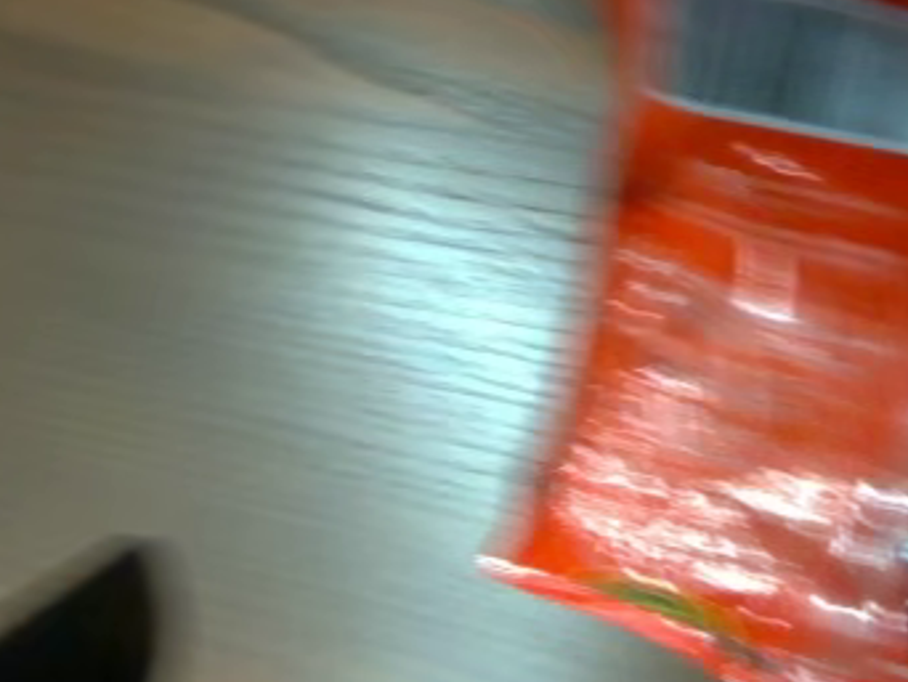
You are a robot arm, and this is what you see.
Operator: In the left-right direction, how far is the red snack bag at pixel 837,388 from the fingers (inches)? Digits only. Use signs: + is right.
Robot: 2.2
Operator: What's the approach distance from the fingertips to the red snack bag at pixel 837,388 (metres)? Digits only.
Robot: 0.060
